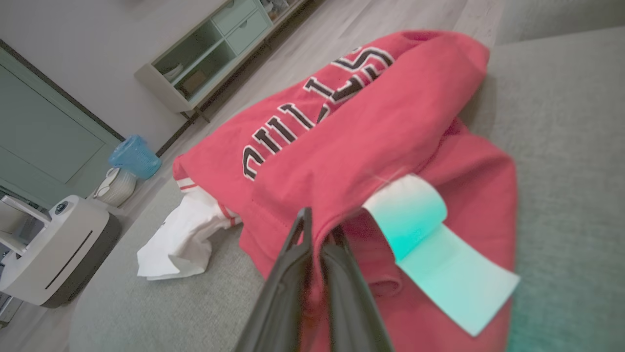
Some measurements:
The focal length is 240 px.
Distance of point column 284, row 46 from the lens, in centimeters?
=> 199.4 centimetres
what depth is the white care label at column 429, row 244 at
Give it in centimeters.
=> 9.6 centimetres
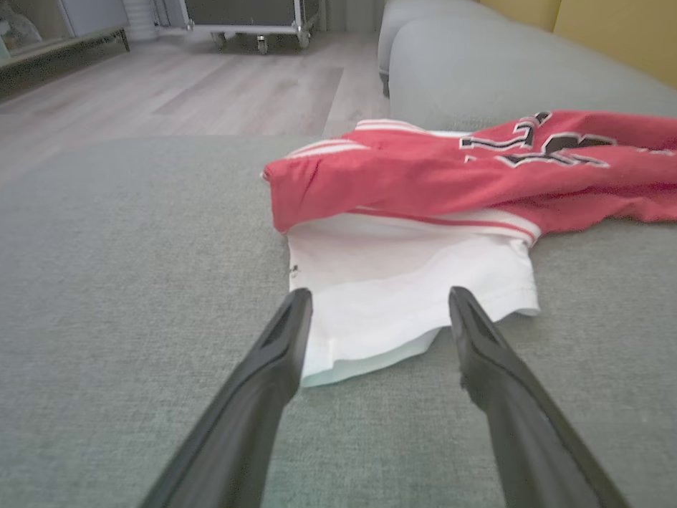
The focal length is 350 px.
Distance of point column 415, row 201 from the lens, in centimeters?
=> 18.9 centimetres
what depth is the white sleeve at column 406, row 299 at
Give it in centimeters.
=> 16.7 centimetres
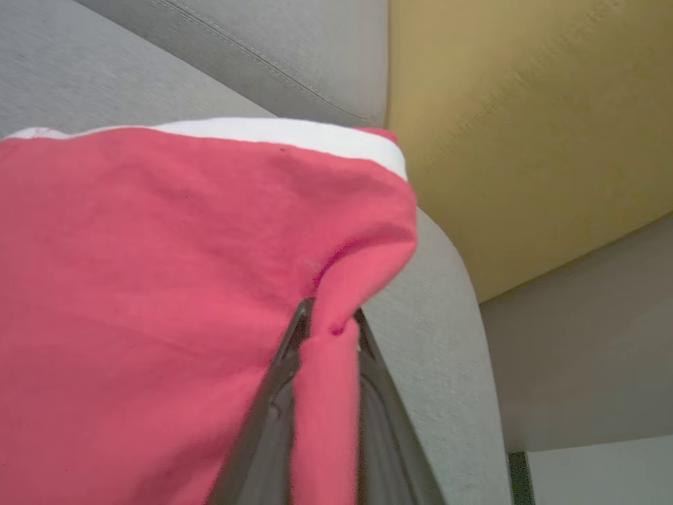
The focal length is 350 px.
Distance of point column 41, row 99 from the lens, in centimeters?
=> 17.2 centimetres
what depth is the yellow backrest at column 575, row 126 at
Give it in centimeters.
=> 36.1 centimetres
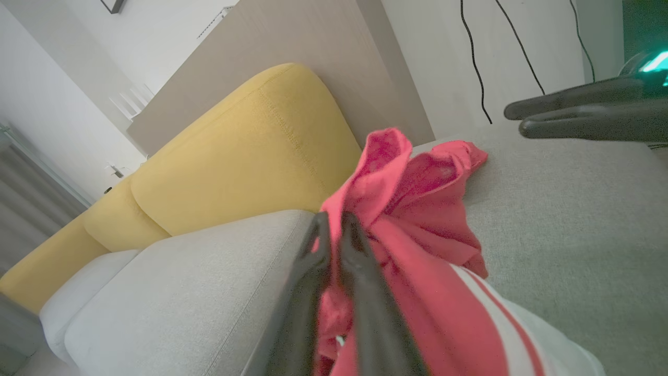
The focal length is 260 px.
Distance of point column 77, row 173 from the lens, in centimeters?
=> 227.5 centimetres
what depth is point column 175, row 48 at
Give it in centimeters.
=> 131.8 centimetres
